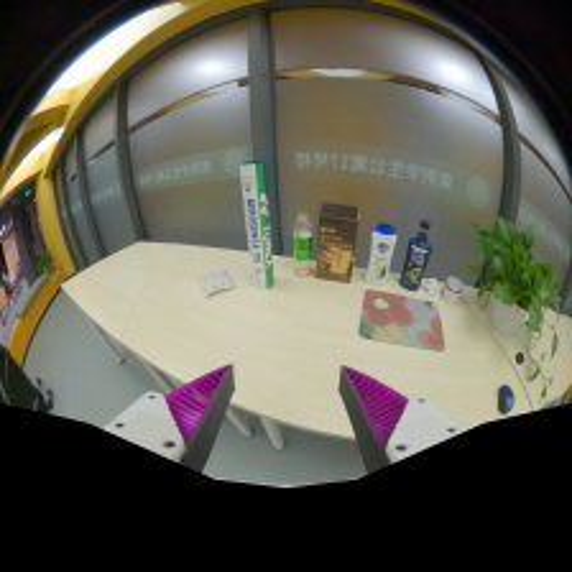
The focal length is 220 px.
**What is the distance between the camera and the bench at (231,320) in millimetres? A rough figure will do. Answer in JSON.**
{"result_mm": 603}

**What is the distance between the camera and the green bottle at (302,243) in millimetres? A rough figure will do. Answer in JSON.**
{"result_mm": 687}

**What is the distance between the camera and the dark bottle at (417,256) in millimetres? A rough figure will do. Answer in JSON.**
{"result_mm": 599}

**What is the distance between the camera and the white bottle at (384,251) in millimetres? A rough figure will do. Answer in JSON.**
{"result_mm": 629}

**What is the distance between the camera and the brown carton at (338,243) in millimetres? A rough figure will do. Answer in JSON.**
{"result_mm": 649}

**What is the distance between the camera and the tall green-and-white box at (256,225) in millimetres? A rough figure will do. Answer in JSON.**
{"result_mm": 582}

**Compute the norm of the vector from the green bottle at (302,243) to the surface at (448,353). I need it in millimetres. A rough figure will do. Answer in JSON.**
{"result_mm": 541}

